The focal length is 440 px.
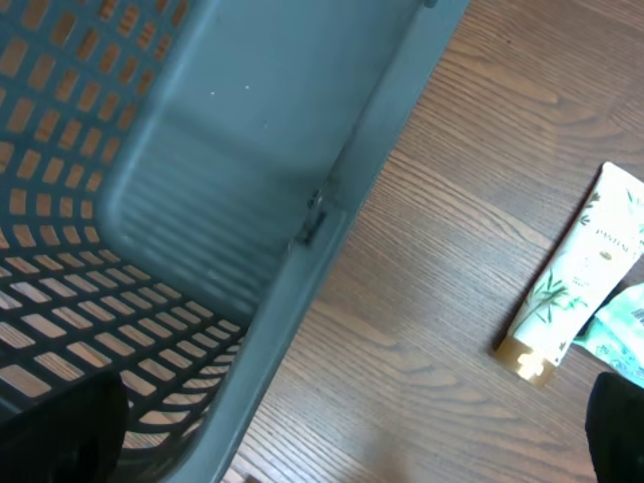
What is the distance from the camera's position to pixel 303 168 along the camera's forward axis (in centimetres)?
44.6

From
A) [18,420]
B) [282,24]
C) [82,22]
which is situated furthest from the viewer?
[282,24]

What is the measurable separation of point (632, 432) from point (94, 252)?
0.459 m

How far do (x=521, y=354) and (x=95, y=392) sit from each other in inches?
14.20

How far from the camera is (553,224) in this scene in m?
0.401

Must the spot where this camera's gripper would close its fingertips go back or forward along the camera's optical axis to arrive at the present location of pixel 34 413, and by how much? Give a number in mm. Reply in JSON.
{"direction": "back", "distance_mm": 22}

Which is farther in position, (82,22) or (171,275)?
(171,275)

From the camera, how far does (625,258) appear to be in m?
0.367

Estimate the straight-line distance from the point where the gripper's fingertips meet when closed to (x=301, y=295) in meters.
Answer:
0.064

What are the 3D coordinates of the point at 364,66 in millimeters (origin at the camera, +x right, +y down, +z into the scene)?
(43, -177, 438)

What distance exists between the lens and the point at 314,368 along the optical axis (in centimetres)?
44.0

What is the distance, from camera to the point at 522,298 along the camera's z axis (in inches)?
15.93

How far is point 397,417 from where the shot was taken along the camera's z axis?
0.423 metres

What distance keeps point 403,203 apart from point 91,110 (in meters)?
0.300

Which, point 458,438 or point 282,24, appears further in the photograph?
point 282,24

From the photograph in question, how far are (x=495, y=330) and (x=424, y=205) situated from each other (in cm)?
13.9

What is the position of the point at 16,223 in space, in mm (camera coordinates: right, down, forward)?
(-248, -15, 370)

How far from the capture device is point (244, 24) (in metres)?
0.463

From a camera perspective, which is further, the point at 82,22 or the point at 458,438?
the point at 458,438

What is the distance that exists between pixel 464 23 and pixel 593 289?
11.13 inches

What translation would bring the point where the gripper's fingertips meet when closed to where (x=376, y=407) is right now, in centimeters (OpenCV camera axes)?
(4.9, 13.0, 33.2)

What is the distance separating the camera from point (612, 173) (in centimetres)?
38.7

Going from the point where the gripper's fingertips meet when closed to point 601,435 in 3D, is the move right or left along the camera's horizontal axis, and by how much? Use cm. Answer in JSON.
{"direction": "right", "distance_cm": 5.2}

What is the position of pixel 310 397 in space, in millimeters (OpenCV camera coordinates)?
(-11, 158, 440)

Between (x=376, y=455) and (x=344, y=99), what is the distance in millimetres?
357

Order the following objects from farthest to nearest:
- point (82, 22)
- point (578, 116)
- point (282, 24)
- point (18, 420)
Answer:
point (282, 24) > point (578, 116) > point (82, 22) > point (18, 420)

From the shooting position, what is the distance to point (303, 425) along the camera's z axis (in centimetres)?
44.1
